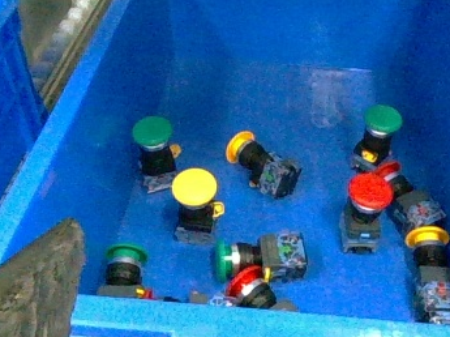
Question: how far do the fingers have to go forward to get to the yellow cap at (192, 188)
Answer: 28 cm

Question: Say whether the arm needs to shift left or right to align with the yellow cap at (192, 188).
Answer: left

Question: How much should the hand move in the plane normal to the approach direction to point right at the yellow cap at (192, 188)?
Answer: left 5 cm; down 20 cm

